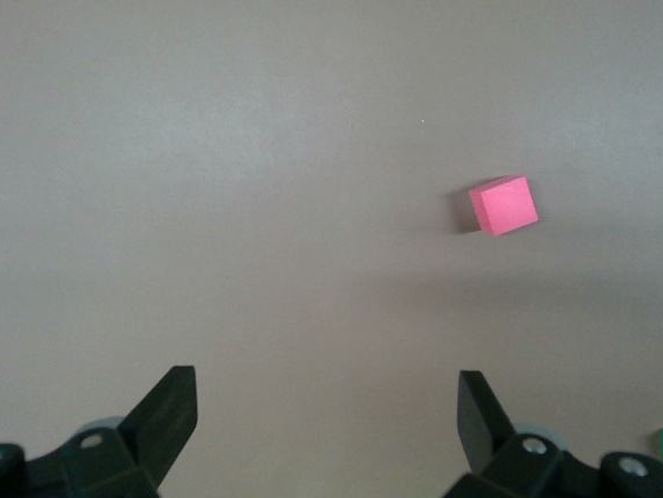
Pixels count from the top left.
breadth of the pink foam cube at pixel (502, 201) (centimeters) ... 6.9
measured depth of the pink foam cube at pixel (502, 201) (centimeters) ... 56.1
